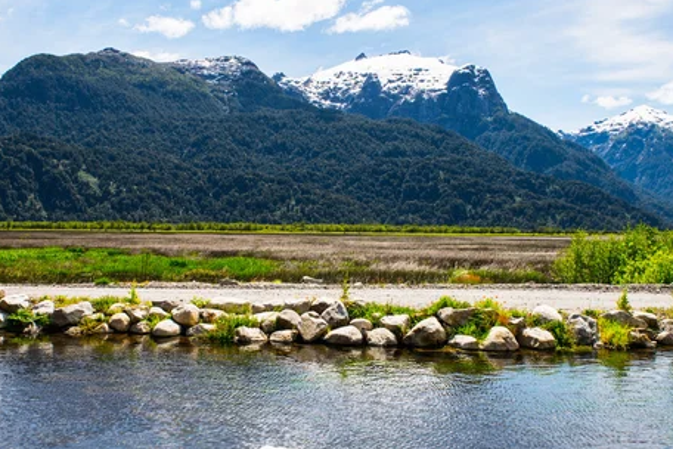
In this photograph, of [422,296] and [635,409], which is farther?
[422,296]

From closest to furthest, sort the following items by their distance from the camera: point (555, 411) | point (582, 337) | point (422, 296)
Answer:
point (555, 411) < point (582, 337) < point (422, 296)

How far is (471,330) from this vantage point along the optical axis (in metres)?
21.0

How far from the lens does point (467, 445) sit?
11904 mm

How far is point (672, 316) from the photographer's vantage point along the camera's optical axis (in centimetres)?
2341

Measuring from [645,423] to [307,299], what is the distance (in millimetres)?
12496

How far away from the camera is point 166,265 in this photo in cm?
4035

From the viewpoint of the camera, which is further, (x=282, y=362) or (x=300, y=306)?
(x=300, y=306)

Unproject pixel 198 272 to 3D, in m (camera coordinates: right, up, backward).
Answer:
(-8.49, -2.96, -37.55)

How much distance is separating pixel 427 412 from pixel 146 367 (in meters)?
8.16

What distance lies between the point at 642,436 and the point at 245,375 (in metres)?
9.40

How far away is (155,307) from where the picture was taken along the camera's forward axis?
23313 millimetres

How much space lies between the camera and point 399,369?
57.5 feet

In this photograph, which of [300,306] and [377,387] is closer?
[377,387]

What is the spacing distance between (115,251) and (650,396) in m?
46.0

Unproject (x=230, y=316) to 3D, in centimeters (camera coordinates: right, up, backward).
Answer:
(-377, -330, -2184)

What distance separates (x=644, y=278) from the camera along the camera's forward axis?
1332 inches

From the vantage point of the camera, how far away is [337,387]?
51.2 feet

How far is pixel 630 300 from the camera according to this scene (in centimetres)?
2711

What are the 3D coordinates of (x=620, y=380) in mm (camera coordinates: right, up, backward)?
(7541, -4160, -16910)

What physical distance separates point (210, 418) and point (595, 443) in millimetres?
7699

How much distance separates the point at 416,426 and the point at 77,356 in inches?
435

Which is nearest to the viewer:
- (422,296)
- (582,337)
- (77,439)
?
(77,439)
